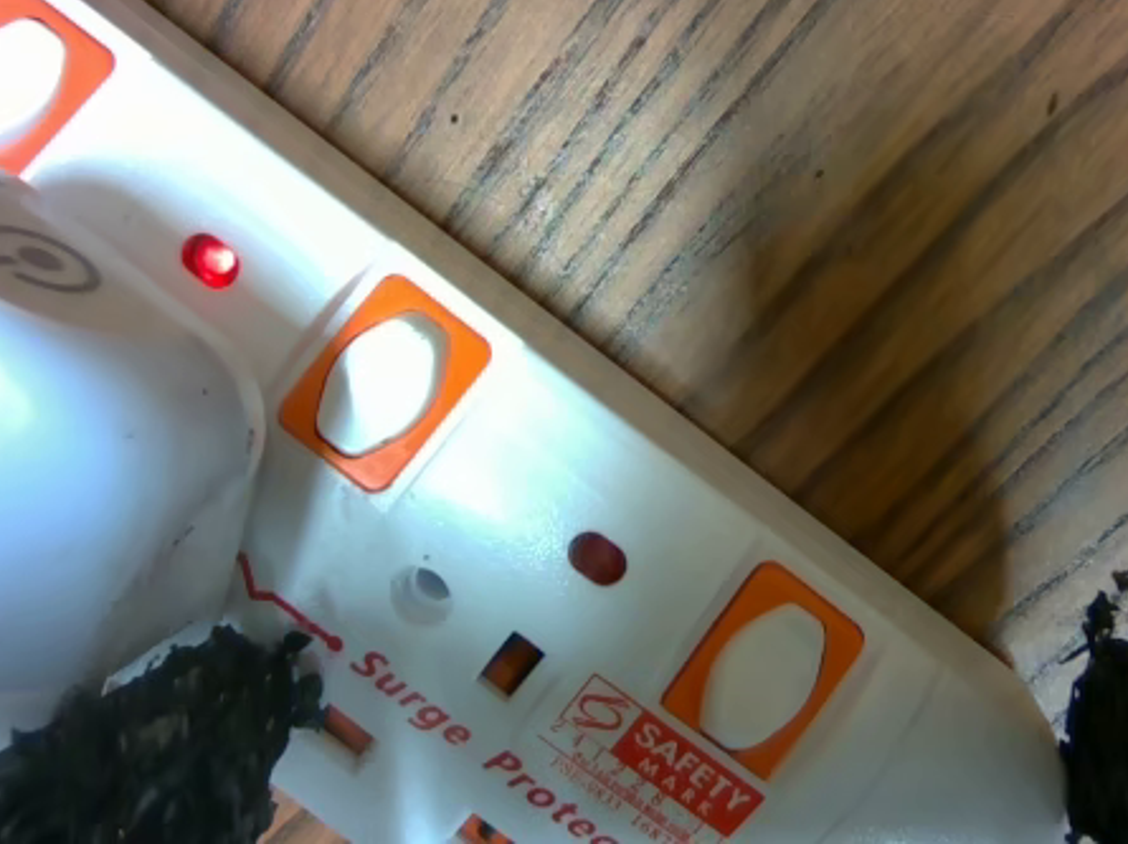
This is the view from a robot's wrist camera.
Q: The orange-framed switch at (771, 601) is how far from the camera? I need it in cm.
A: 10 centimetres from the camera.
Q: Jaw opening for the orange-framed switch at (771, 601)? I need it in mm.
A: Roughly 16 millimetres.
